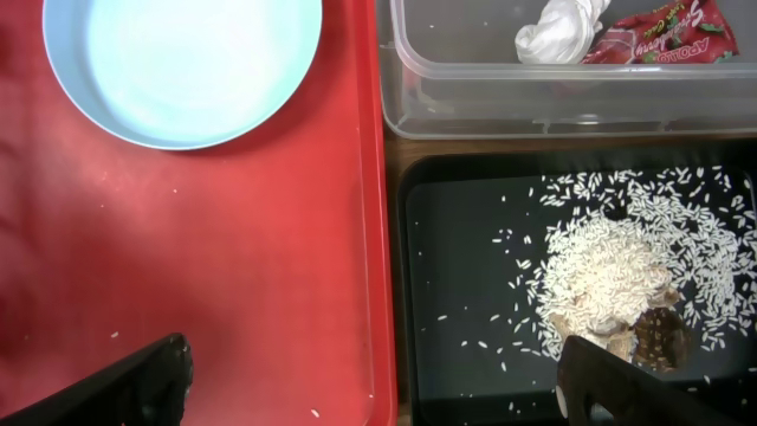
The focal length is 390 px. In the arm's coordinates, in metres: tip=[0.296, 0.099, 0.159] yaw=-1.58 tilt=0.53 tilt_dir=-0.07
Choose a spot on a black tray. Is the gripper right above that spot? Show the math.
Black tray: at (474, 295)
Going straight down, the gripper lands at: (367, 288)
Offset right in the image: about 0.073 m
Offset up in the image: about -0.005 m
Image right, in the arm's axes = (cos(yaw), sin(yaw)) = (cos(-1.58), sin(-1.58)) = (-0.009, -1.000)
Image up, in the arm's axes = (-sin(yaw), cos(yaw)) = (1.000, -0.009)
Move = offset right * image right + offset up * image up = 0.073 * (-0.009, -1.000) + (-0.005) * (1.000, -0.009) = (-0.006, -0.073) m
Goal = tip + move = (0.296, 0.099) + (-0.006, -0.073) = (0.290, 0.026) m
Distance to move = sqrt((-0.006)^2 + (-0.073)^2) = 0.073 m
Lined up (within 0.02 m)? 0.073 >= 0.02, so no
